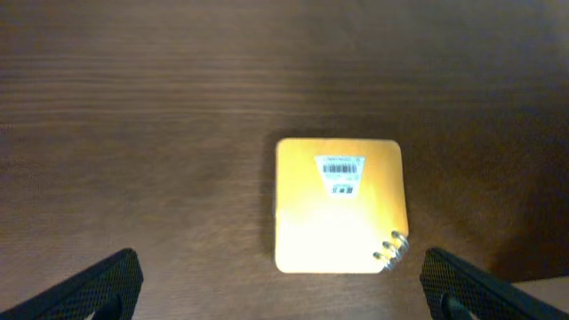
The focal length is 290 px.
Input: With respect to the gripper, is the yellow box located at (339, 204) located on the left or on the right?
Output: right
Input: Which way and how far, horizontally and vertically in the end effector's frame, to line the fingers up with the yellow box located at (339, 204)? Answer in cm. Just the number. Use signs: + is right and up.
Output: (3.3, -2.7)
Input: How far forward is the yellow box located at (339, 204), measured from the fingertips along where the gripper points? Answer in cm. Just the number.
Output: 7.3
